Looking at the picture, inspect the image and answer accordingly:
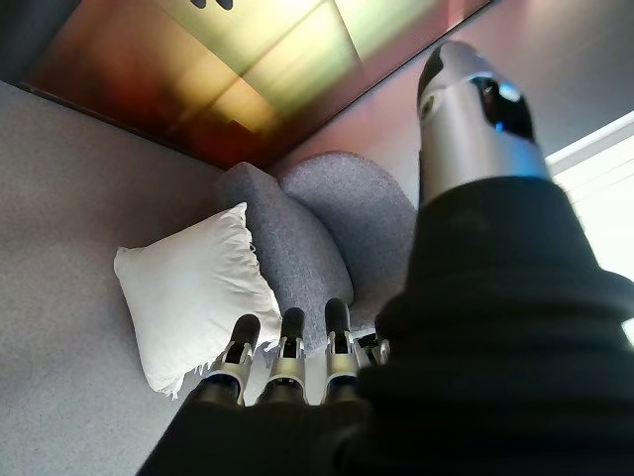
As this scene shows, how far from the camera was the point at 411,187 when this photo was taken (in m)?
1.50

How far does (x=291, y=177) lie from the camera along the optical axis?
3.559ft

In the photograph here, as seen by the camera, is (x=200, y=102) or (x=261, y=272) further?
(x=200, y=102)

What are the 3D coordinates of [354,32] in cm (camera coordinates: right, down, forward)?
(17.9, -84.0, 121.1)

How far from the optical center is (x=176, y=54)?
1.01m

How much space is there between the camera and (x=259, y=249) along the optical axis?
0.87 metres

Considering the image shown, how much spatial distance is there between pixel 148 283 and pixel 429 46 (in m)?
1.58

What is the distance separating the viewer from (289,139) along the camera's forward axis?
5.540ft

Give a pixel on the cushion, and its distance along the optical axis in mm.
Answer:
(193, 288), 731 mm

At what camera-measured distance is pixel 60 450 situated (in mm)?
589

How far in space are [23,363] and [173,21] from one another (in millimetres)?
966

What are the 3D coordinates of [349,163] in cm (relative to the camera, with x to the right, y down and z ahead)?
(15.2, -30.2, 114.7)

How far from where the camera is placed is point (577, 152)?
1319 millimetres

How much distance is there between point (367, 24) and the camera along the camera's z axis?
1.20 m

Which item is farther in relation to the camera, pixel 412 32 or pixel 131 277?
pixel 412 32

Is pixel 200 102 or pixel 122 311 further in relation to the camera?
pixel 200 102

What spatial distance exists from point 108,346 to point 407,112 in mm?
1526

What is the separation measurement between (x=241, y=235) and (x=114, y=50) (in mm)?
699
